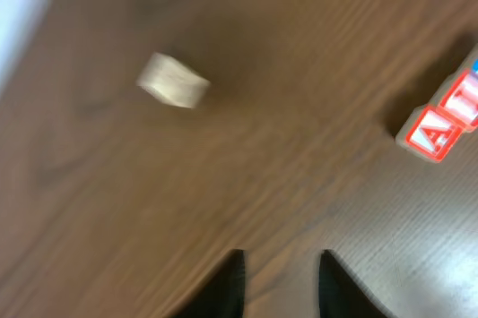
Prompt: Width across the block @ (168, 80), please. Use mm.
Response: 34 millimetres

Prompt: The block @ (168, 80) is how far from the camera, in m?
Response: 0.234 metres

